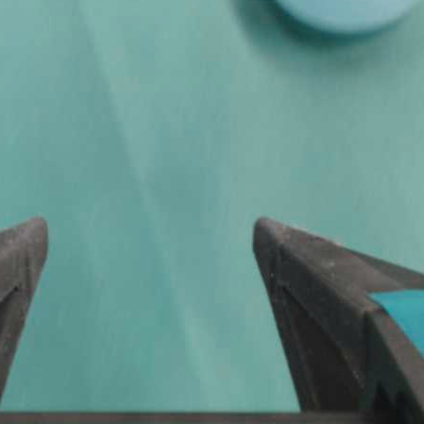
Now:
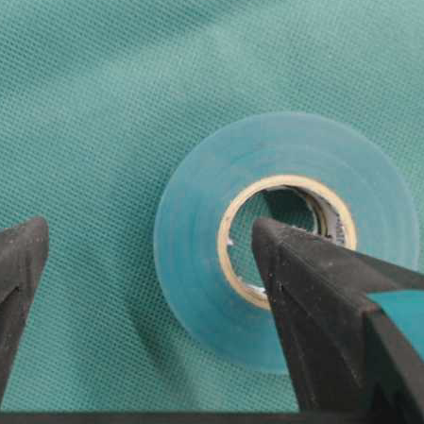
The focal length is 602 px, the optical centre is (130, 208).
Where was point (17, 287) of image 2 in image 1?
on the gripper
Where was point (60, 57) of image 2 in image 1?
out of view
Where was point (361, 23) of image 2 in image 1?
out of view
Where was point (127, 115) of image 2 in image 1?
out of view
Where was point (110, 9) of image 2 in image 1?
out of view
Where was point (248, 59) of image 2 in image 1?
out of view
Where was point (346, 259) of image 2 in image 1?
on the gripper
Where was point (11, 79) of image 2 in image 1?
out of view
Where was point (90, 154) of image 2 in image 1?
out of view
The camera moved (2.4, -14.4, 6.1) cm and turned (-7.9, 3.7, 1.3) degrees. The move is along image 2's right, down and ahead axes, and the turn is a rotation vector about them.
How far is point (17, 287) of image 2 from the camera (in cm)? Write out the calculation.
Match in image 1: it moves with the camera, so can't triangulate
Estimated depth ≈ 13.6 cm
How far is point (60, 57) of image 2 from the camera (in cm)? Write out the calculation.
Match in image 1: out of view, so can't triangulate
Estimated depth ≈ 17.5 cm
